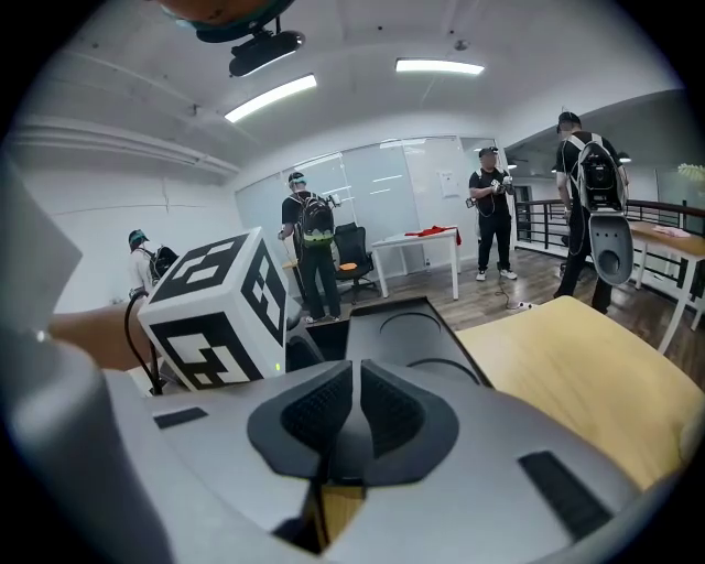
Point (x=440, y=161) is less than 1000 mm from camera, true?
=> no
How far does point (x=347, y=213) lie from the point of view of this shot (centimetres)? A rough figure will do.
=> 278 cm
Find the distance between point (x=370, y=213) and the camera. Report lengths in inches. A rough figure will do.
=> 109 in
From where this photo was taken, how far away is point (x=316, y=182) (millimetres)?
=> 2648 mm
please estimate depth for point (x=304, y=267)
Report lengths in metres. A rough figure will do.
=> 1.77 m
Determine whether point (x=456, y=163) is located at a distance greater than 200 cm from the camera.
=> yes
